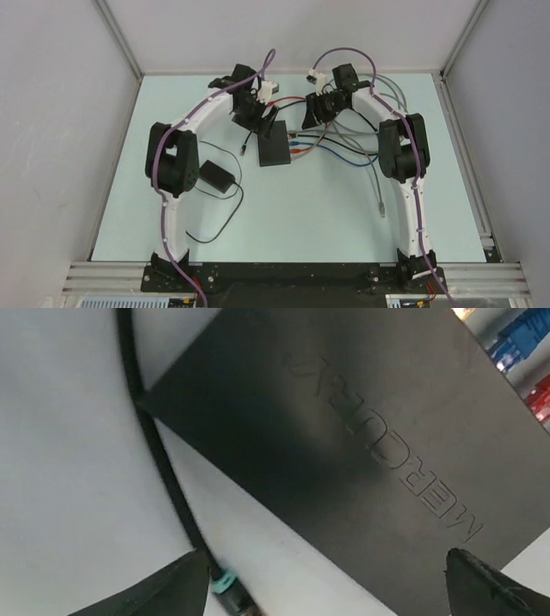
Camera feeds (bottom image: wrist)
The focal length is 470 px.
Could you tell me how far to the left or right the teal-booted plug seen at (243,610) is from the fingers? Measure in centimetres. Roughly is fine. 4 centimetres to the left.
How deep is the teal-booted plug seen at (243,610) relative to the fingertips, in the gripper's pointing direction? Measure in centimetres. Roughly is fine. 2 centimetres.
